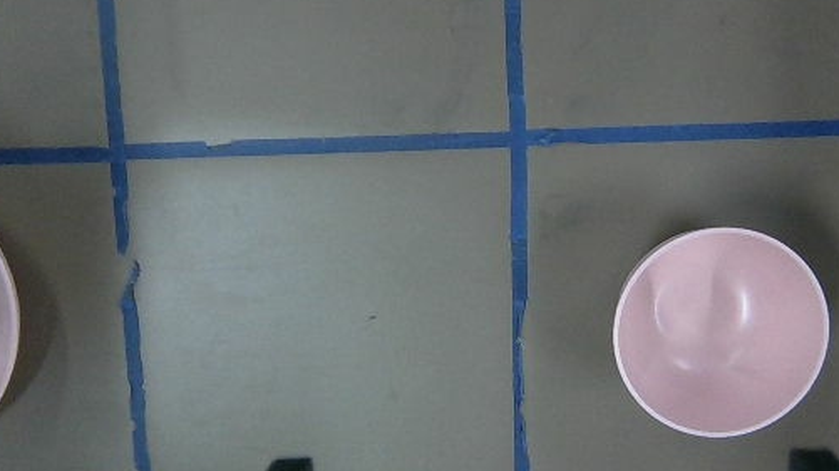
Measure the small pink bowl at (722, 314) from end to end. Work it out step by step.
Physical span ≈ 12.2 cm
Endpoints: (613, 332), (828, 332)
Span in the image = 828 - 613 = 215 px
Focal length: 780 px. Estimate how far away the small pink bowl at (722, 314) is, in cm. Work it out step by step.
Depth = focal length × physical span / span in the image = 780 × 12.2 / 215 = 44.3 cm
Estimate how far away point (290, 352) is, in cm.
49.2
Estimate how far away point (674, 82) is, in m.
0.470
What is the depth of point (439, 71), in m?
0.469
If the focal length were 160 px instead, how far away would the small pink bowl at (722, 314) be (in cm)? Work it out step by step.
Depth = focal length × physical span / span in the image = 160 × 12.2 / 215 = 9.1 cm
